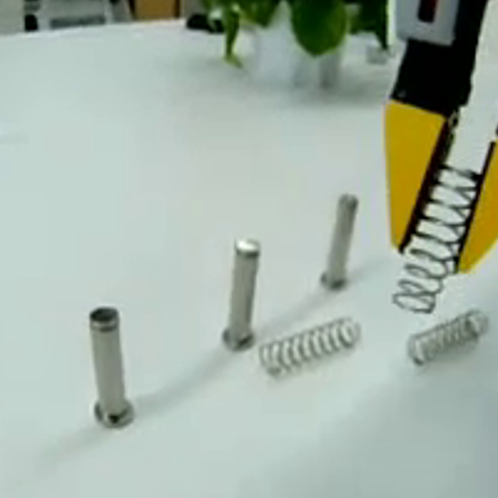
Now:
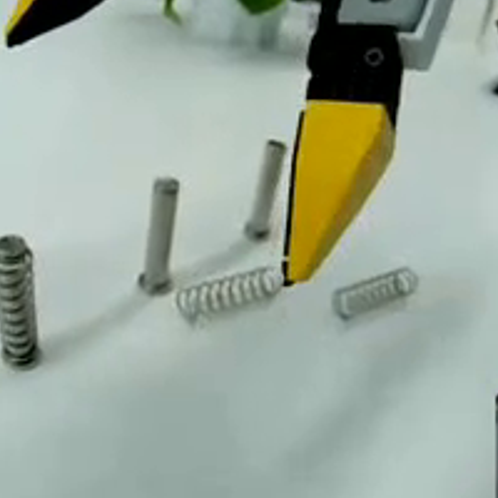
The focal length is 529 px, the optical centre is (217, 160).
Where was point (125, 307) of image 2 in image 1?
[210, 364]
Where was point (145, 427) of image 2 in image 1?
[233, 478]
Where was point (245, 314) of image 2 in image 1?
[325, 365]
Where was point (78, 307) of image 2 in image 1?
[166, 367]
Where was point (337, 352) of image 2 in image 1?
[413, 396]
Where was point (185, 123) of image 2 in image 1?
[255, 172]
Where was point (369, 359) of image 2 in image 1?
[444, 403]
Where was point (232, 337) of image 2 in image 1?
[313, 388]
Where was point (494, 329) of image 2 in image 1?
out of view
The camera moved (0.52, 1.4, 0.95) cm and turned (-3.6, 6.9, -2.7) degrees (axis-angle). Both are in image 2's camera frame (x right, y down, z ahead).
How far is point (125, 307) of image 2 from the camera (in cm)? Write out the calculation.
Match in image 1: (210, 364)
Lens distortion: too large to triangulate
Depth by eye ≈ 24.1 cm
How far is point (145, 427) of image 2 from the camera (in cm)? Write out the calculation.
Match in image 1: (233, 478)
Lens distortion: too large to triangulate
Depth by eye ≈ 18.1 cm
